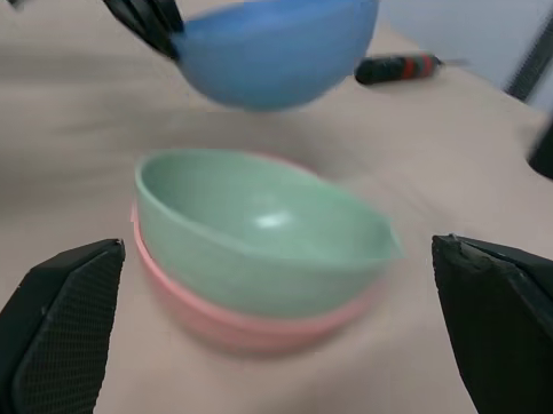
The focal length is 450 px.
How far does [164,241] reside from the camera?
19.6cm

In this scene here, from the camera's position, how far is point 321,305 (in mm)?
201

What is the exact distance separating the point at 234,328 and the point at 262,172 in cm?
11.6

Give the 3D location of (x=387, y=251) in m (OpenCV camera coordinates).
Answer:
(0.056, 0.022, 0.234)

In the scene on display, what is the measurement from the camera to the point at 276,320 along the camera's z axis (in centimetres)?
19.9

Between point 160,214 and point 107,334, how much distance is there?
108 mm

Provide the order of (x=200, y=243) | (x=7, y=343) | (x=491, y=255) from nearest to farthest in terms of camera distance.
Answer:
(x=7, y=343)
(x=491, y=255)
(x=200, y=243)

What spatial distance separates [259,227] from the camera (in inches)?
11.61

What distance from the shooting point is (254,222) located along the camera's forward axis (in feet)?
0.967

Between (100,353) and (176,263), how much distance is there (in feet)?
0.369

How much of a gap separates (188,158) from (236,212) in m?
0.053

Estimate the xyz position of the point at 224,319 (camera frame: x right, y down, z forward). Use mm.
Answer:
(-23, 50, 198)

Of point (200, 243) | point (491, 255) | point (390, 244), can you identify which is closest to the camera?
point (491, 255)

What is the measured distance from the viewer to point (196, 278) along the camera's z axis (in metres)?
0.193

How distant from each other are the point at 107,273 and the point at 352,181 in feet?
1.090

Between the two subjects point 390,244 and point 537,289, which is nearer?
point 537,289

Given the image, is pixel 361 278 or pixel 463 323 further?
pixel 361 278

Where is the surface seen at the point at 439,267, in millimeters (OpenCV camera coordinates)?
(35, 13, 100)

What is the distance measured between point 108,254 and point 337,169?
0.335 metres

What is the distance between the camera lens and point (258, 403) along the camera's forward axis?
222mm

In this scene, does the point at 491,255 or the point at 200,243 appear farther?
the point at 200,243

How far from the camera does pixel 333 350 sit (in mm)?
255

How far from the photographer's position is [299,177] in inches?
11.35
